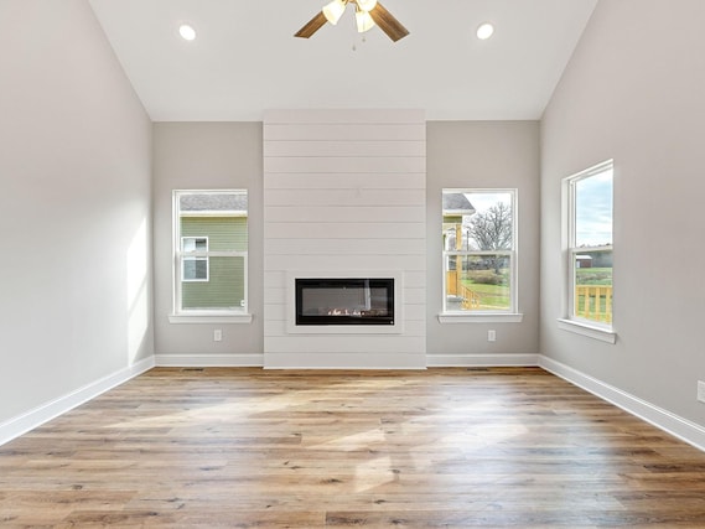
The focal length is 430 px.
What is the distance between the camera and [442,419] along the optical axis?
10.4 ft

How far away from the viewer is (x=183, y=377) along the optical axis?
439cm

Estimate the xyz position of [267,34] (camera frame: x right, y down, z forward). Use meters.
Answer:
(-0.80, -2.16, 4.02)

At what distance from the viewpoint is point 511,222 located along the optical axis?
195 inches

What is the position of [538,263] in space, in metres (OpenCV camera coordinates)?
(2.10, -0.01, 4.88)

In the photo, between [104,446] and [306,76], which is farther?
[306,76]

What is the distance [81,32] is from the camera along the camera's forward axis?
3567 millimetres

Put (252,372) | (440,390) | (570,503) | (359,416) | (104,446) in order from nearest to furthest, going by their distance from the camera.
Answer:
1. (570,503)
2. (104,446)
3. (359,416)
4. (440,390)
5. (252,372)

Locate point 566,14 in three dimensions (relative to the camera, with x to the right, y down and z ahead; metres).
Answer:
(1.90, -2.22, 3.83)

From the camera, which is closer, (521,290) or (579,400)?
(579,400)

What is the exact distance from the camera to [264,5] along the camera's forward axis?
12.4 feet

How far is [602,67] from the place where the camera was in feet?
12.1

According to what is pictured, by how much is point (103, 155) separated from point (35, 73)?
0.93m

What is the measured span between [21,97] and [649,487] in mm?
4490

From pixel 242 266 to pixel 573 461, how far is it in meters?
3.72

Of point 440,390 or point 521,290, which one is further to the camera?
point 521,290

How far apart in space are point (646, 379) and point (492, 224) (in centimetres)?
226

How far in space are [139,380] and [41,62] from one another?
287cm

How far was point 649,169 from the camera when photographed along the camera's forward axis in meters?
3.12

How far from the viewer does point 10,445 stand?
8.94 ft

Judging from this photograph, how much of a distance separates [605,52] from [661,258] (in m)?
1.84

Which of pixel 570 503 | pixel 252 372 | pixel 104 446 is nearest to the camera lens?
pixel 570 503

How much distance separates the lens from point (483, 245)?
195 inches
